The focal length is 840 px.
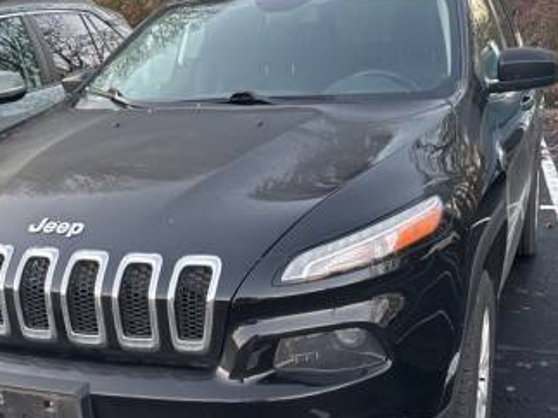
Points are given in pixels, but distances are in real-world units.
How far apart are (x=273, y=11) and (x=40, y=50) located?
6.59 feet

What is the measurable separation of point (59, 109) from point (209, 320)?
5.98 feet

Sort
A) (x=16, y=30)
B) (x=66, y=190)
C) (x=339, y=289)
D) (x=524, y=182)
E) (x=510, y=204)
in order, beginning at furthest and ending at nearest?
(x=16, y=30) > (x=524, y=182) > (x=510, y=204) > (x=66, y=190) > (x=339, y=289)

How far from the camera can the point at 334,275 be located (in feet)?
7.03

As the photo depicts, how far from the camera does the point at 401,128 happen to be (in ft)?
9.15

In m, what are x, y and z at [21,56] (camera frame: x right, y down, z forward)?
(-1.53, -0.91, 5.00)

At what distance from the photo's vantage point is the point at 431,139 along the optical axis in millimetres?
2721

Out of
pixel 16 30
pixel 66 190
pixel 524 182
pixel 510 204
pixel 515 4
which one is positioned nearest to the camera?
pixel 66 190

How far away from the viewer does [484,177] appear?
9.58 ft

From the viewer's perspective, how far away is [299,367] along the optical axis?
2141mm

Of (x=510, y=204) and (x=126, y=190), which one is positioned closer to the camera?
(x=126, y=190)

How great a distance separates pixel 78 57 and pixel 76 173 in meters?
3.12

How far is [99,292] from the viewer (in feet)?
7.08

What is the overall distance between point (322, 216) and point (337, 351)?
1.18 feet

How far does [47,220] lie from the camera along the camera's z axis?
2.36 metres

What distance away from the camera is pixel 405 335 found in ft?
7.22

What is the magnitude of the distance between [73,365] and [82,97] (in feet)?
5.93

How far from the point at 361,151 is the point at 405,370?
74 cm

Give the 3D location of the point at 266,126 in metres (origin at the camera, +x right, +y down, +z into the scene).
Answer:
(-0.04, -0.28, 2.90)

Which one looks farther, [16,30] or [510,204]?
[16,30]

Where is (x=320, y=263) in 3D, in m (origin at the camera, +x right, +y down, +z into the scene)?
(0.11, 0.14, 2.16)

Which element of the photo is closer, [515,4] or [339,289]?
[339,289]

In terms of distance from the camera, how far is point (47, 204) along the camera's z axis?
244cm
